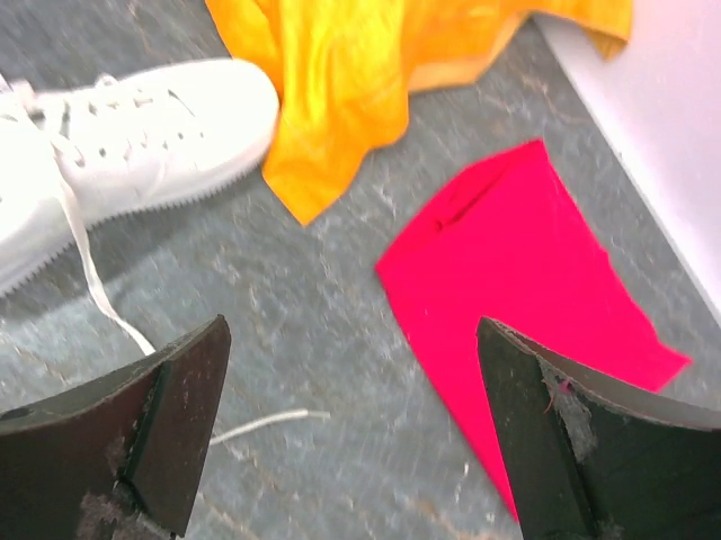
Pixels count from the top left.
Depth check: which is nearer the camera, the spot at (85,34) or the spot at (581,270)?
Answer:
the spot at (85,34)
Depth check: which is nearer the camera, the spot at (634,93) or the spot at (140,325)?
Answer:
the spot at (140,325)
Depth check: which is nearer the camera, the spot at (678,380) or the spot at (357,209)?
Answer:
the spot at (357,209)
